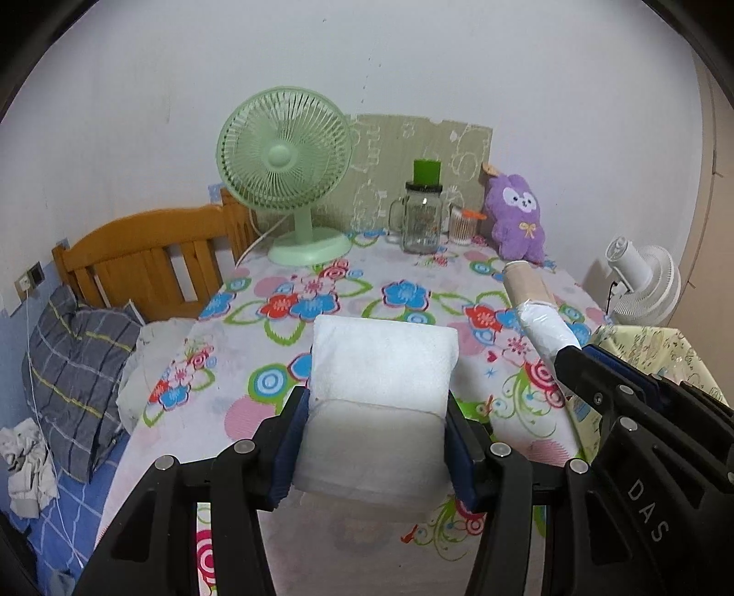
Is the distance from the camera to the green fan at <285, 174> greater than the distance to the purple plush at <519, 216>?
No.
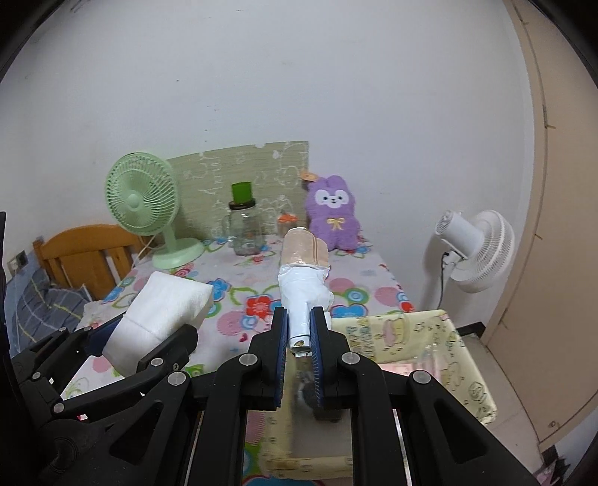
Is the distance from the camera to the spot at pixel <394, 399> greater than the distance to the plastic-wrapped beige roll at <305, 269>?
No.
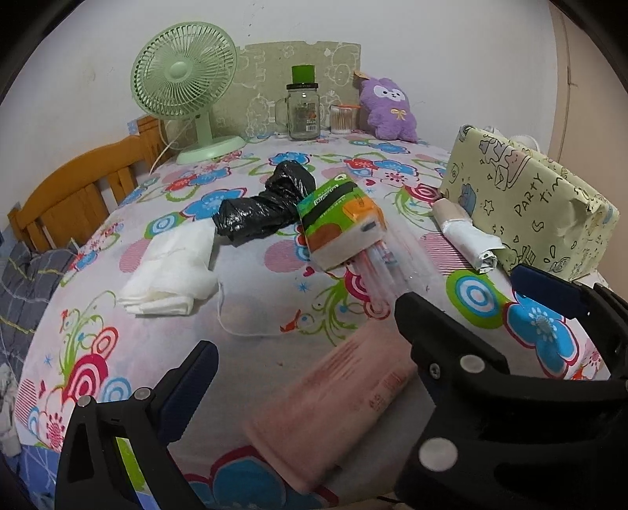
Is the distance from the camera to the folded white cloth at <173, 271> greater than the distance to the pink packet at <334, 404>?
Yes.
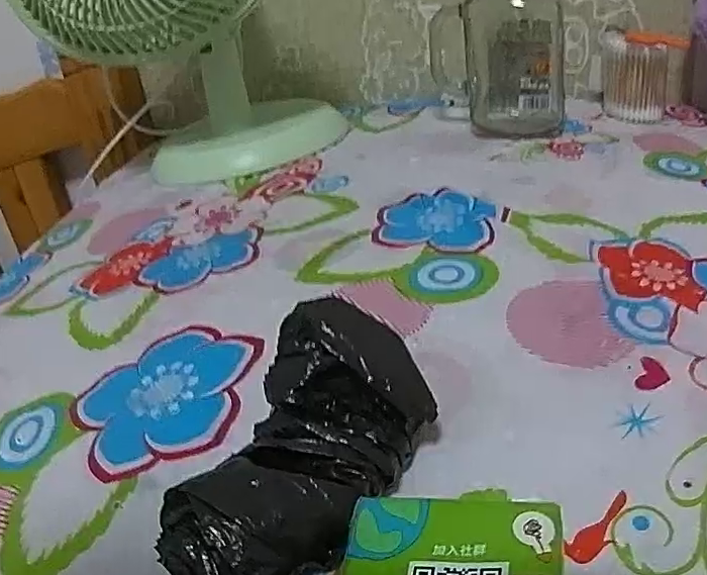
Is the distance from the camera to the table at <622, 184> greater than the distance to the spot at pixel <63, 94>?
No.
